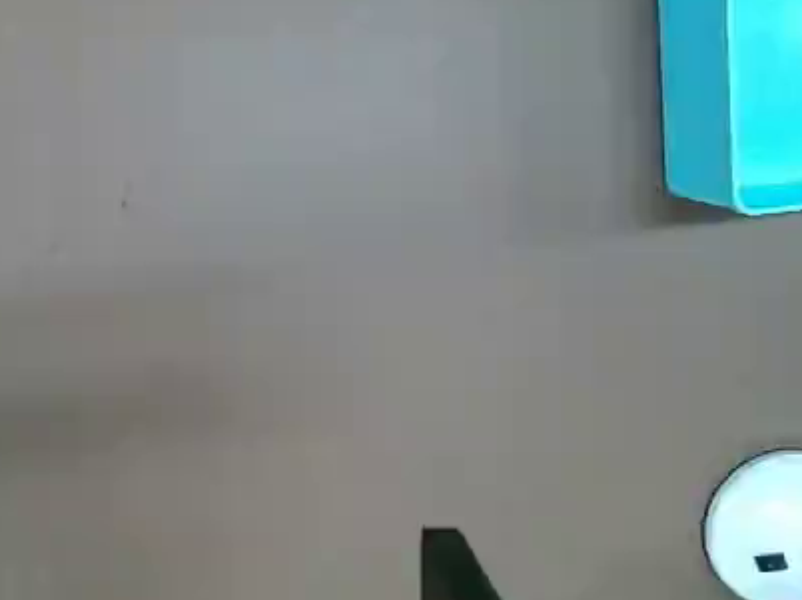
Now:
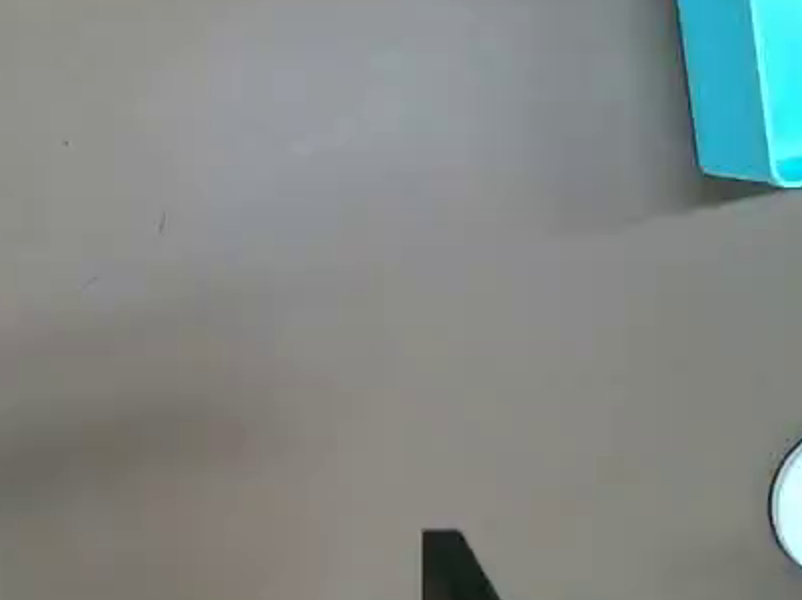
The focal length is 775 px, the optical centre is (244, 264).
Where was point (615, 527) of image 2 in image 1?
[553, 538]
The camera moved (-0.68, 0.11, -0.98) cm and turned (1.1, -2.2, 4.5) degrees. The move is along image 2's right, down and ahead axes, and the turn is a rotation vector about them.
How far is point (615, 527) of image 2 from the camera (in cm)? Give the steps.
Same point in image 1: (553, 538)
Lens distortion: small
Without the rotation = (553, 538) rotated by (-1.1, 2.2, -4.5) degrees = (612, 533)
Disparity in y = 533 - 527 = 6 px, too small to triangulate
Depth ≈ 64.1 cm
